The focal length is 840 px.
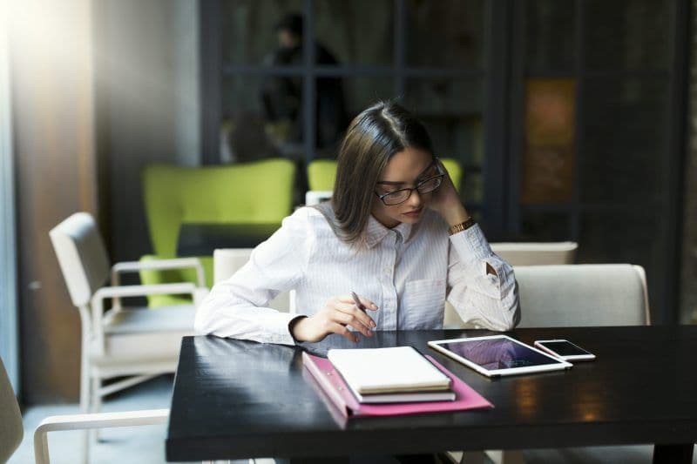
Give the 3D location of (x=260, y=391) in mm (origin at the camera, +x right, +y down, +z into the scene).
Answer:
(-148, 267, 1408)

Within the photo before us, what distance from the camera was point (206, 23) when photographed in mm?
4422

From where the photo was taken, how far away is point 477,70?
4.59m

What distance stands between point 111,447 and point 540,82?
2928 millimetres

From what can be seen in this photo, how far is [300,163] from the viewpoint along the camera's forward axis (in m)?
4.60

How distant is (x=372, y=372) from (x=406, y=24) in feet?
11.2

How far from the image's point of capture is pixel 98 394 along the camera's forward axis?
3020mm

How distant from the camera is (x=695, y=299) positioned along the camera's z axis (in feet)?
15.3

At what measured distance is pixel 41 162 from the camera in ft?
11.6

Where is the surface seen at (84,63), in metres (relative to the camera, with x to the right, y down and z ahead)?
(-1.12, -0.71, 3.56)

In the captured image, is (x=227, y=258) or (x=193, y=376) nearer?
(x=193, y=376)

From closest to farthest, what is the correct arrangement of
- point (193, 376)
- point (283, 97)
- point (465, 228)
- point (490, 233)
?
point (193, 376) → point (465, 228) → point (490, 233) → point (283, 97)

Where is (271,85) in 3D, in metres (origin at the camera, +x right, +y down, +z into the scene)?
(-0.41, -0.78, 4.50)

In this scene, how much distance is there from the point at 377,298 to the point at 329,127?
2705 mm

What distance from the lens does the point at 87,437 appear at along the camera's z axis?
2900 millimetres

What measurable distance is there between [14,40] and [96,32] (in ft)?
1.25

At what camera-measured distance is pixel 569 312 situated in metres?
2.21

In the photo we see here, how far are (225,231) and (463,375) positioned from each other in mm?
2201

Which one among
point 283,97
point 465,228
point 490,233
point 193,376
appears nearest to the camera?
point 193,376

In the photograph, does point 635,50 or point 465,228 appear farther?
point 635,50

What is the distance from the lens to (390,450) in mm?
1229

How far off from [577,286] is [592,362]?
612 millimetres

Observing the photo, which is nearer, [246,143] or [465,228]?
[465,228]
